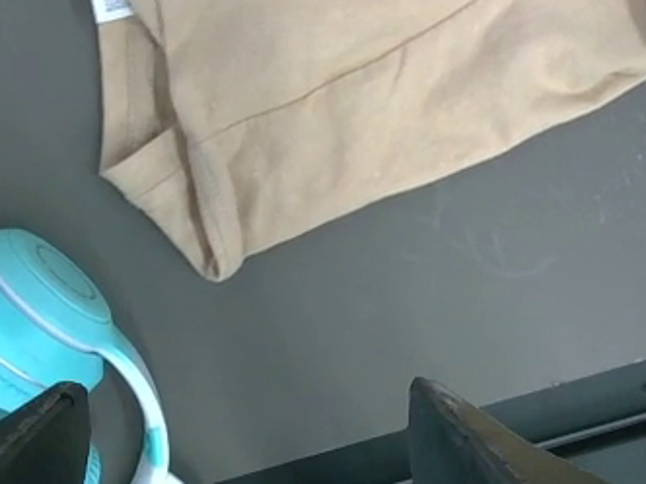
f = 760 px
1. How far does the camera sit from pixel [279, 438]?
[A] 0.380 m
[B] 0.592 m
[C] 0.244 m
A
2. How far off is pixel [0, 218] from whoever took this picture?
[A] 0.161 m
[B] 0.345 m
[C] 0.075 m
B
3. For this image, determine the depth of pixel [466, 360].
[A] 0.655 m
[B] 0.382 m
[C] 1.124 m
B
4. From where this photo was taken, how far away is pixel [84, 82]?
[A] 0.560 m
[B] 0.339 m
B
